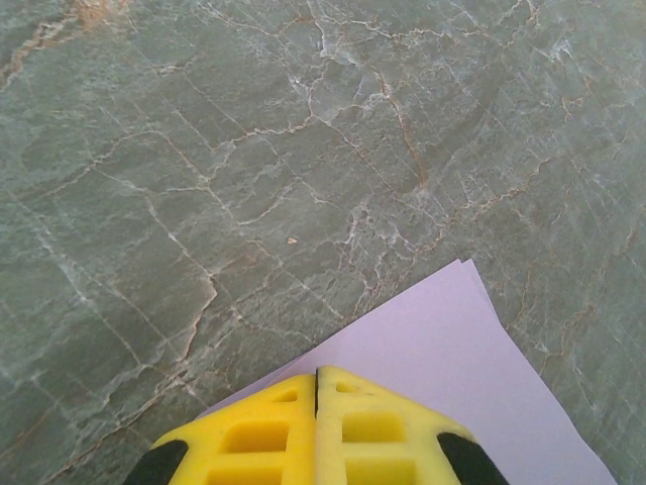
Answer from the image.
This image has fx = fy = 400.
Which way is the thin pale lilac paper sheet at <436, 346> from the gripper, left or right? Right.
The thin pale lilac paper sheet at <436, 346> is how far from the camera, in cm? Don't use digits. Twelve centimetres.
